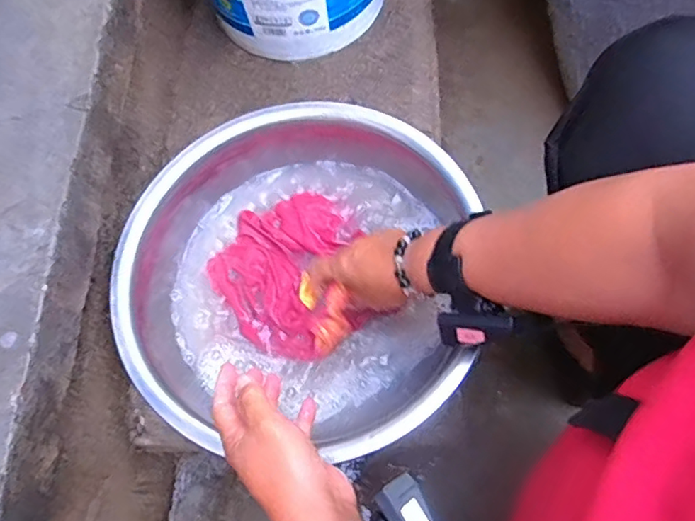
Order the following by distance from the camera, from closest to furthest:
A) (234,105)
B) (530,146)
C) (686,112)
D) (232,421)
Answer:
(686,112), (232,421), (234,105), (530,146)

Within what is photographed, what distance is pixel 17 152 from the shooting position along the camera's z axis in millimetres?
505

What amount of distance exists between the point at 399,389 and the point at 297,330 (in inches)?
5.10

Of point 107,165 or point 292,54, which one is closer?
point 107,165

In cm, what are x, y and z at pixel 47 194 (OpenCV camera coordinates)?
(-26.9, -5.9, 48.9)

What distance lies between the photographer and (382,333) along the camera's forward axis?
612 millimetres

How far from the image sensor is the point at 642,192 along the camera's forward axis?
1.036ft

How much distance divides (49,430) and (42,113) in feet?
0.962

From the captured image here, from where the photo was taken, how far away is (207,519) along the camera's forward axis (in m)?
0.722

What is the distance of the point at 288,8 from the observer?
0.702 meters

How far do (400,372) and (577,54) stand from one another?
1.780 feet

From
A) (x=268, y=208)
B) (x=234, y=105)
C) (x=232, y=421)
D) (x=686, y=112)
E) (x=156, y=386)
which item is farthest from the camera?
(x=234, y=105)

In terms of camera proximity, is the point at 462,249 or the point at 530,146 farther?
the point at 530,146

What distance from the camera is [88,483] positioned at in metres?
0.554

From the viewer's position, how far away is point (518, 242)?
37.9 cm

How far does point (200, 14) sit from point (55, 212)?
483mm

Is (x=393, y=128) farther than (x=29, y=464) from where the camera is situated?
Yes

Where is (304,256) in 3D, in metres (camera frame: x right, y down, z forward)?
(-0.050, -0.004, 0.636)

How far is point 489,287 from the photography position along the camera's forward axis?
1.350 ft

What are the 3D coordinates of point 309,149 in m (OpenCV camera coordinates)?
(-0.047, -0.139, 0.688)

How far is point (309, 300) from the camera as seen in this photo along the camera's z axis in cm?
60.2

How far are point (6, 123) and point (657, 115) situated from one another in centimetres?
55.4

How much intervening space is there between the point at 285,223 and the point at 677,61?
0.422 metres
